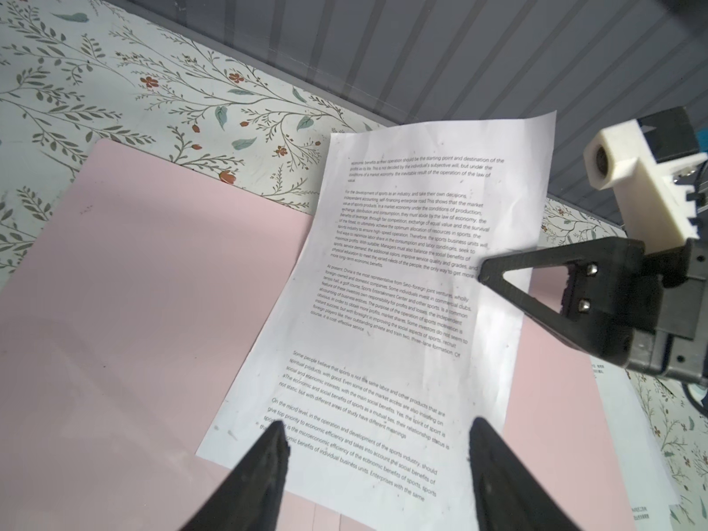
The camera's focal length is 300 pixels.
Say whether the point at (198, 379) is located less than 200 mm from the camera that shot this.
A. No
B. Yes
A
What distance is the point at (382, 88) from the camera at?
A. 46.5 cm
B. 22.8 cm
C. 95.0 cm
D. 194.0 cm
A
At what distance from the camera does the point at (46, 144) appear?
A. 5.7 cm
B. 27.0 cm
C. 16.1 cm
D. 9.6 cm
B
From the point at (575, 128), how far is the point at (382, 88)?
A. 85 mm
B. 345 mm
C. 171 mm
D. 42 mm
B
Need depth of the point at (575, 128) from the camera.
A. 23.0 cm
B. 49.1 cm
B
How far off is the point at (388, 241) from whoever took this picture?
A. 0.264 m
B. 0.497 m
A
